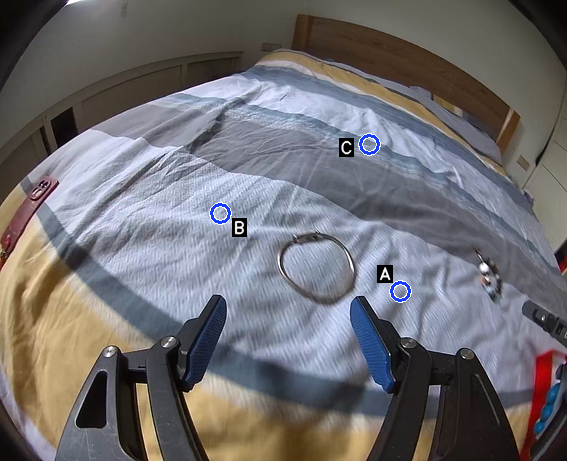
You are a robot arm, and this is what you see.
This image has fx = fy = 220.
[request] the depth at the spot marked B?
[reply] around 7.9 inches
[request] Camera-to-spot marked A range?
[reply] around 7.2 inches
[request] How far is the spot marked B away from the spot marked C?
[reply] around 13.3 inches
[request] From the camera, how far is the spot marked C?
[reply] around 15.3 inches
